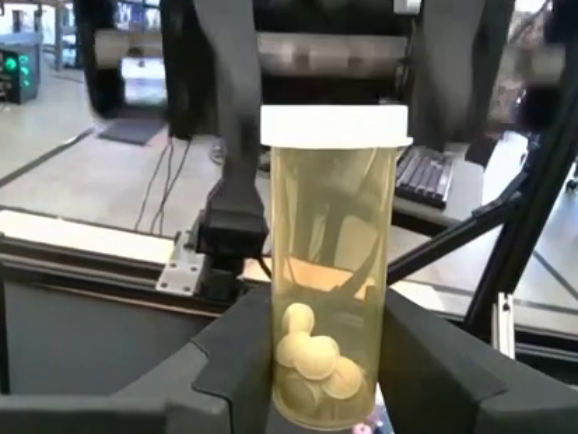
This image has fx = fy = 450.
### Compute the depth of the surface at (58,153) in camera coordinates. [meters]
3.344

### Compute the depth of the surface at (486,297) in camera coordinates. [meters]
0.602

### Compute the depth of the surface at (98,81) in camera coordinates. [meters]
0.171

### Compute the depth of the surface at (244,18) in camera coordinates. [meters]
0.138

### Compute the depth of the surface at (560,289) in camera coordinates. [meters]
2.958

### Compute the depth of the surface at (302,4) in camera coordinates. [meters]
0.170

